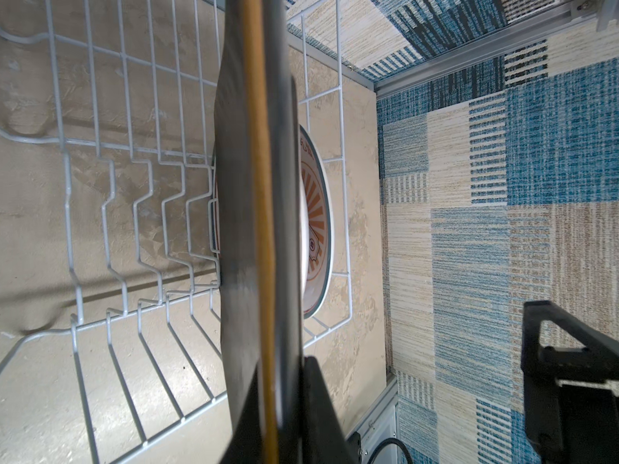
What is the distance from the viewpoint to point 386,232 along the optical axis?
2.392ft

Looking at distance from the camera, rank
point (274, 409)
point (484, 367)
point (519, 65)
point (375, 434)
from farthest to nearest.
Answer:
point (375, 434) → point (484, 367) → point (519, 65) → point (274, 409)

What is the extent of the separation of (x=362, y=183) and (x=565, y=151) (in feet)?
1.161

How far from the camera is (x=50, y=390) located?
0.211 m

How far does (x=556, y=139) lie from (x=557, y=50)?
14.6 centimetres

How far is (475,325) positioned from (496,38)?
0.555 metres

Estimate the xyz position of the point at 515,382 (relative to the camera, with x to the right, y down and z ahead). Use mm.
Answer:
(422, 290, 580)

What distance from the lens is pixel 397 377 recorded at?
75.5cm

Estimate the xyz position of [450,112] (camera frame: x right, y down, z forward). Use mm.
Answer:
(315, -254, 606)

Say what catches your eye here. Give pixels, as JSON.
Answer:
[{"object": "square plate", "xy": [255, 241]}]

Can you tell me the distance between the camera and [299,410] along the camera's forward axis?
0.241ft

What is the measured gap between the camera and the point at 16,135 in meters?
0.189

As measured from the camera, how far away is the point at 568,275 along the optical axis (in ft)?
1.679

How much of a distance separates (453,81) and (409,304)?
0.508 meters

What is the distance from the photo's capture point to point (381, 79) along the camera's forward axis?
65.7 centimetres

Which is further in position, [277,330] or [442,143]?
[442,143]

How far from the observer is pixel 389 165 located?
0.709 metres

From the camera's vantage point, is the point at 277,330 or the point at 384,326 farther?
the point at 384,326
